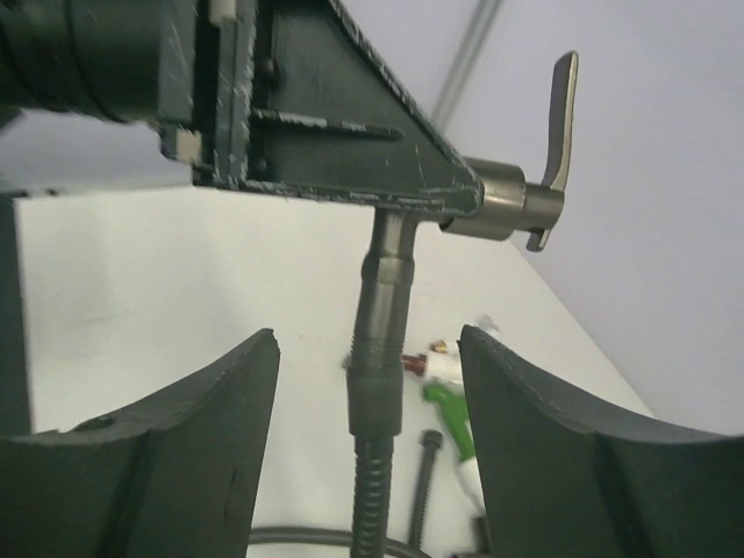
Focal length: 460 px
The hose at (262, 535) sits 328 mm from the gripper's fingertips.
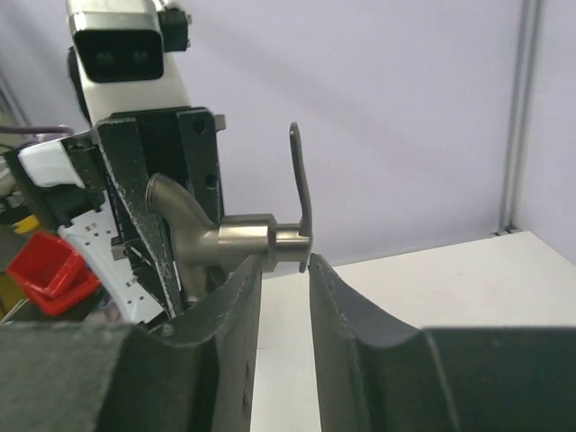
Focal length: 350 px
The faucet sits 43 mm from the gripper's fingertips.
